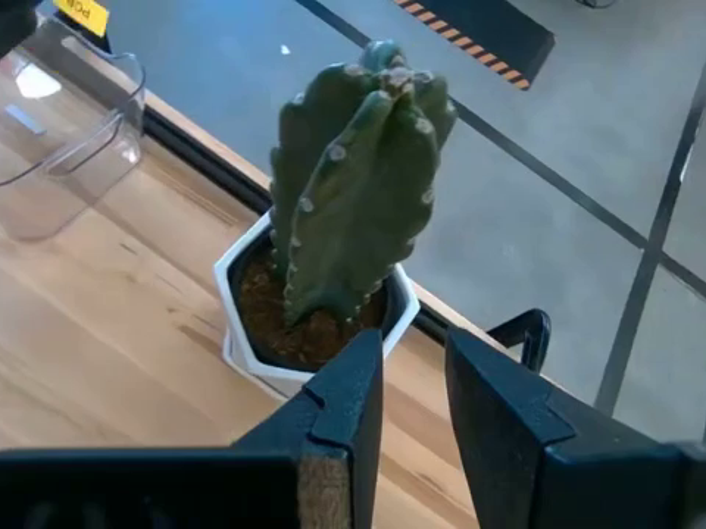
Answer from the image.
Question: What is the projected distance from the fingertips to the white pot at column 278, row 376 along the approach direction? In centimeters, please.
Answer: 16 cm

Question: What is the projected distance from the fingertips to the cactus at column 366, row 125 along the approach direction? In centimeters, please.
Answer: 5 cm

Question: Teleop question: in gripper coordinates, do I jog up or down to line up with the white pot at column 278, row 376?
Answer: down

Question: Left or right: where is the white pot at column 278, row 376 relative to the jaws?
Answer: left

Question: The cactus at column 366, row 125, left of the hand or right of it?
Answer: left

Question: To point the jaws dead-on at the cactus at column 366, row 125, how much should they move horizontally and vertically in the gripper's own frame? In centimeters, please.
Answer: 1 cm left, 5 cm up

